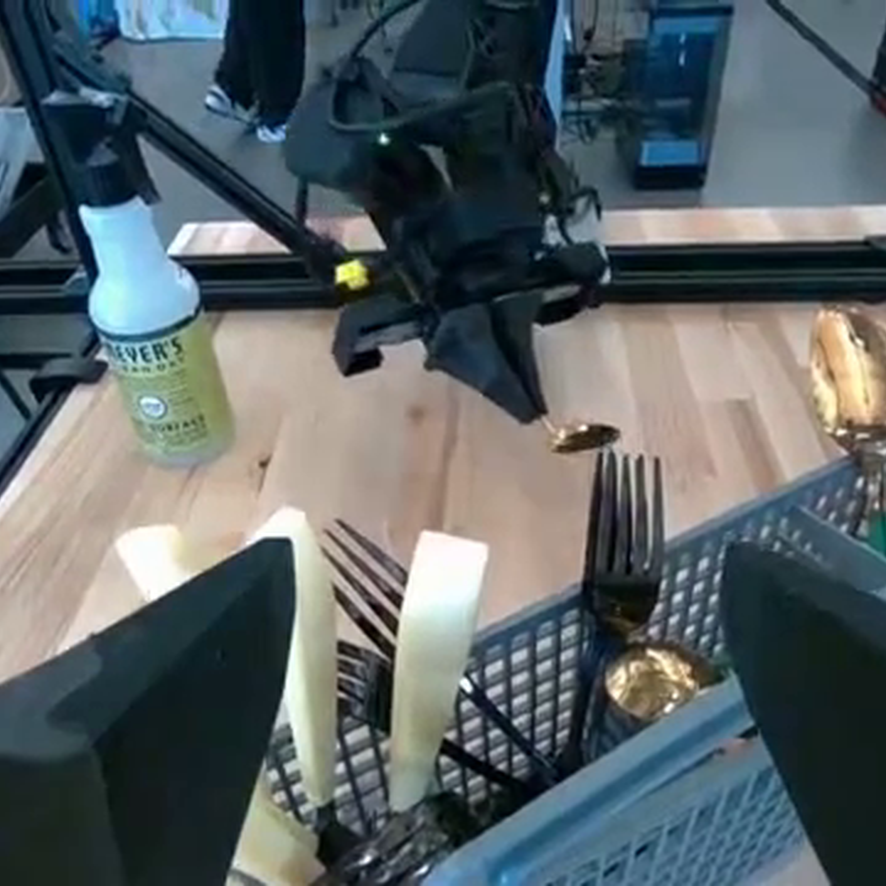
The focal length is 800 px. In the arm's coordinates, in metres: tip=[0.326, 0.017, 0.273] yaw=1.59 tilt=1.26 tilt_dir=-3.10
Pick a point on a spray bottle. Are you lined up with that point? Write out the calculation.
Spray bottle: pixel (143, 303)
Going straight down, the gripper lands at: (527, 854)
Offset right in the image ≈ -0.203 m
Offset up in the image ≈ 0.358 m
Image right, in the arm's axes = (cos(yaw), sin(yaw)) = (cos(1.59), sin(1.59)) = (-0.019, 1.000)
Image up, in the arm's axes = (-sin(yaw), cos(yaw)) = (-1.000, -0.019)
Move = offset right · image right + offset up · image up = -0.203 · (-0.019, 1.000) + 0.358 · (-1.000, -0.019) = (-0.354, -0.210) m
New position = tip + move = (0.326, 0.017) + (-0.354, -0.210) = (-0.028, -0.193) m
Distance to move = √((-0.354)² + (-0.210)²) = 0.412 m
Lined up (within 0.02 m)? 0.412 ≥ 0.02, so no
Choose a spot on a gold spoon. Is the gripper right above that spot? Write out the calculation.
Gold spoon: pixel (867, 395)
Going straight down, the gripper lands at: (527, 854)
Offset right in the image ≈ 0.166 m
Offset up in the image ≈ 0.211 m
Image right, in the arm's axes = (cos(yaw), sin(yaw)) = (cos(1.59), sin(1.59)) = (-0.019, 1.000)
Image up, in the arm's axes = (-sin(yaw), cos(yaw)) = (-1.000, -0.019)
Move = offset right · image right + offset up · image up = 0.166 · (-0.019, 1.000) + 0.211 · (-1.000, -0.019) = (-0.214, 0.162) m
New position = tip + move = (0.326, 0.017) + (-0.214, 0.162) = (0.112, 0.179) m
Distance to move = √((-0.214)² + 0.162²) = 0.268 m
Lined up (within 0.02 m)? 0.268 ≥ 0.02, so no
